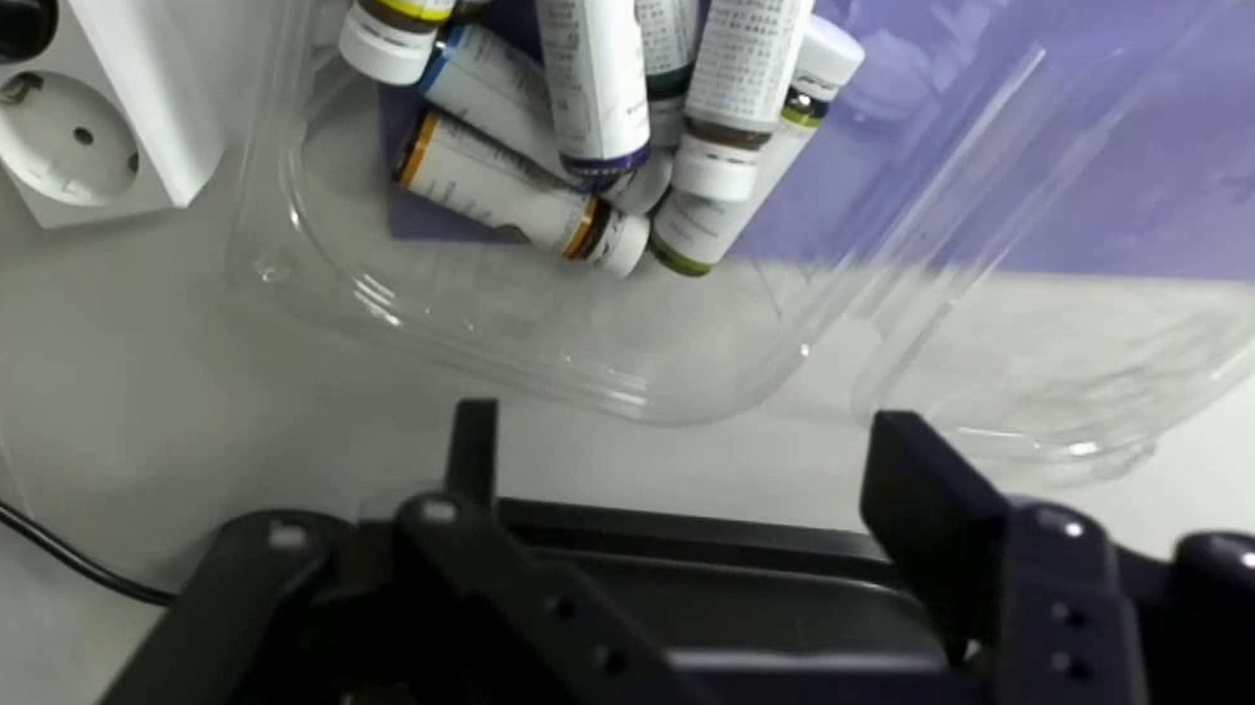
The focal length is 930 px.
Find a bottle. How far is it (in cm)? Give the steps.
Position in the image: (731, 61)
Endpoints: (707, 23), (798, 48)
Span in the image = √((798 − 707)² + (48 − 23)²) = 94 px
Real span ≈ 2.3 cm
Depth = focal length × real span / span in the image = 930 × 2.3 / 94 = 22.8 cm
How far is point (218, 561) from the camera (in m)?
0.109
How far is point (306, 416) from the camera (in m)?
0.365
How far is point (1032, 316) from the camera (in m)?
0.311
